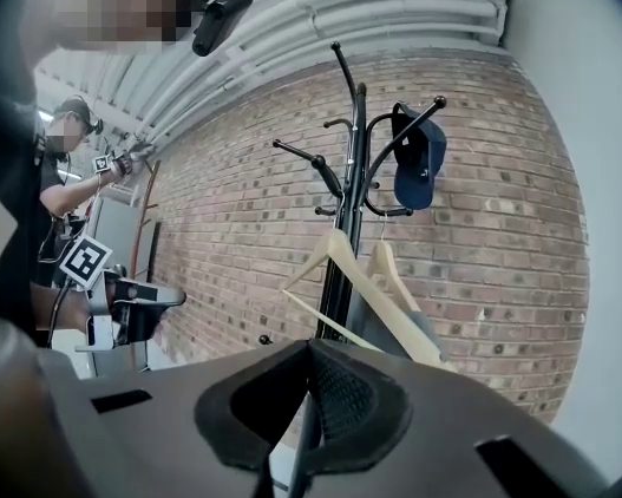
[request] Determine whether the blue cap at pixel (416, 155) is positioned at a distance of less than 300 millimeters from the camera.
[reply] No.
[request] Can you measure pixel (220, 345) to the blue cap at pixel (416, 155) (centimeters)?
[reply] 117.6 centimeters.
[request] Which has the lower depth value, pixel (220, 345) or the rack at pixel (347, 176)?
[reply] The rack at pixel (347, 176).
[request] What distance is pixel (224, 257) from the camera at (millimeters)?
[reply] 893 millimeters.
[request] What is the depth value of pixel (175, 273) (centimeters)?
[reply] 111.4 centimeters.
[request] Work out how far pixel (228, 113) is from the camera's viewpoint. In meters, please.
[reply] 1.194 meters.
